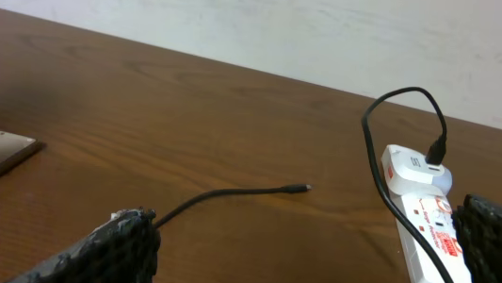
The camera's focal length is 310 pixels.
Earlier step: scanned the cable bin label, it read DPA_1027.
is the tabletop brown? Yes, it's brown.
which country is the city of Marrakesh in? Morocco
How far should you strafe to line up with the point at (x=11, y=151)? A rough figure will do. 0.29 metres to the left
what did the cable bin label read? The cable bin label read DPA_1027.
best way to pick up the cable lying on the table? Grip it gently near the connector, don't yank it.
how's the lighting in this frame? Fairly dim, but the main objects are still easy to make out.
